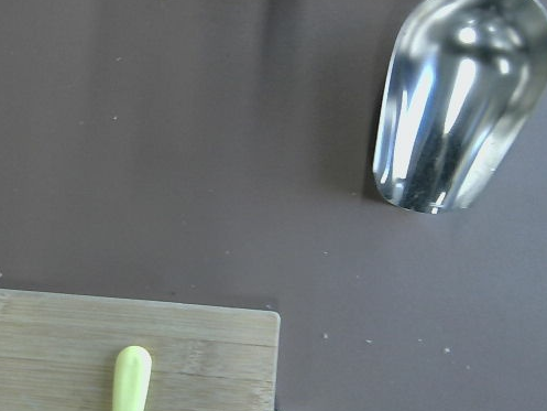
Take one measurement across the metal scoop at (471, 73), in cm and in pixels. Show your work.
Actual span: about 9.5 cm
Edges: (398, 37), (535, 104)
Apparent span = sqrt((535 - 398)^2 + (104 - 37)^2) = 153 px
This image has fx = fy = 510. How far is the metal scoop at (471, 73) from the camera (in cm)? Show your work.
Depth = focal length * actual span / apparent span = 510 * 9.5 / 153 = 31.7 cm
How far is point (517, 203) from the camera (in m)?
0.35
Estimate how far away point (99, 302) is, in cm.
33.3
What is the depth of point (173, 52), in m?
0.36
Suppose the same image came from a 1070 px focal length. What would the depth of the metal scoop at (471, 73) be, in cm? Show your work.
Depth = focal length * actual span / apparent span = 1070 * 9.5 / 153 = 66.4 cm
